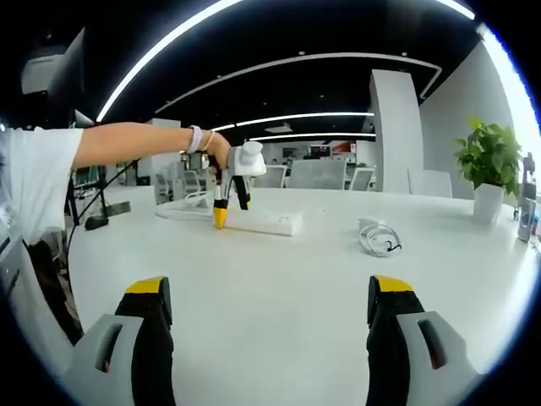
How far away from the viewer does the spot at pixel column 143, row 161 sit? roughly 400.2 cm
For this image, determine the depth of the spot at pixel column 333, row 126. roughly 442.3 cm
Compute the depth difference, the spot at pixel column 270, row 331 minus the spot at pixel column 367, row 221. roughly -19.0 cm
